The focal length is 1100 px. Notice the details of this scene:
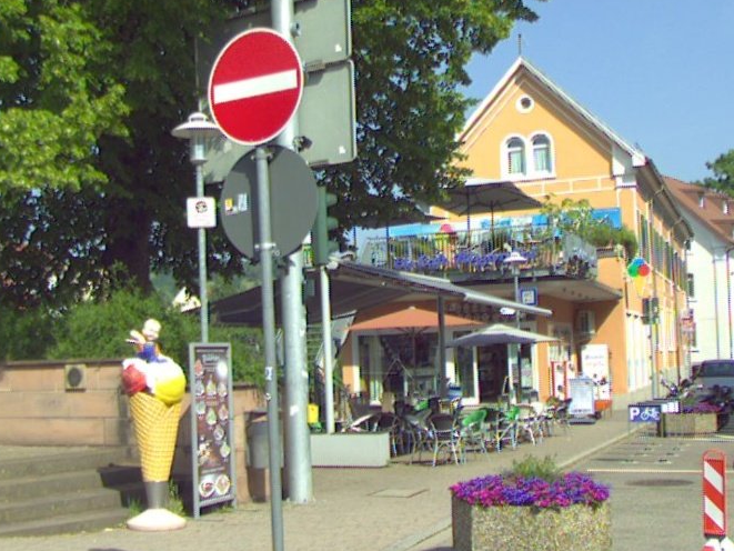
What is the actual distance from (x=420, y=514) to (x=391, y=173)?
978 centimetres

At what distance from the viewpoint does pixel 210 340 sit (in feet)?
40.3

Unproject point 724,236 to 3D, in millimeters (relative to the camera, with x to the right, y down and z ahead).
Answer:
(23038, -2394, 75479)

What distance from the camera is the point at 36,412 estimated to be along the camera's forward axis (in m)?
12.6

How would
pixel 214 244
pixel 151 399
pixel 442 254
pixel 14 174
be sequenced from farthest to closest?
1. pixel 442 254
2. pixel 214 244
3. pixel 14 174
4. pixel 151 399

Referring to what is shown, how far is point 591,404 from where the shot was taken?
29.1m

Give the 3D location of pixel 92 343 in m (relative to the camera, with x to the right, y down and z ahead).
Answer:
(-3.26, 0.77, 12.73)

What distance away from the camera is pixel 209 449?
438 inches

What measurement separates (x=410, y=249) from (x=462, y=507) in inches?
1175

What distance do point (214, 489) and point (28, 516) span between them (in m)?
2.04

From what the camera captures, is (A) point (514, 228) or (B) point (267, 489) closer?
(B) point (267, 489)

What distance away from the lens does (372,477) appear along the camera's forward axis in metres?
15.4

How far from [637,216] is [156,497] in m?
32.8

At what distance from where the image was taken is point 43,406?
12635mm

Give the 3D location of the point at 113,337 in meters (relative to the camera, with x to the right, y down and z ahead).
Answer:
(-2.96, 0.68, 12.60)

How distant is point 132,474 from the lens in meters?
11.6

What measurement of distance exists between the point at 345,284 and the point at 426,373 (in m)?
11.2

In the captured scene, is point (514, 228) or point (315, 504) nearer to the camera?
point (315, 504)

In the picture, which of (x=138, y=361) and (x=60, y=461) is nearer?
(x=138, y=361)

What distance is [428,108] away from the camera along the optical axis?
741 inches

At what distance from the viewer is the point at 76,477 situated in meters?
10.9

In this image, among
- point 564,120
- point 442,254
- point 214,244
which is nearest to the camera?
point 214,244

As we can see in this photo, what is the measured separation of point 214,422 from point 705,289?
226ft
